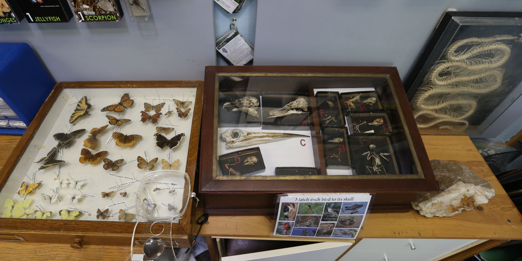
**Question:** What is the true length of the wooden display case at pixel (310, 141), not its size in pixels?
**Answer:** Around 26.4 in.

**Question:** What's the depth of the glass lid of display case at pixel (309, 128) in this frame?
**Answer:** Around 40.7 in.

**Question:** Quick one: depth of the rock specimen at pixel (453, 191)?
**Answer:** Around 37.7 in.

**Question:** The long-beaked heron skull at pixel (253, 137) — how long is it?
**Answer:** Around 10.7 in.

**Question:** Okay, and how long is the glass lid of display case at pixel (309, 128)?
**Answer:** Around 24.2 in.

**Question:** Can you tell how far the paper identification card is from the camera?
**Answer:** Around 35.5 in.

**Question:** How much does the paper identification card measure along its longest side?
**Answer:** Around 10.0 in.

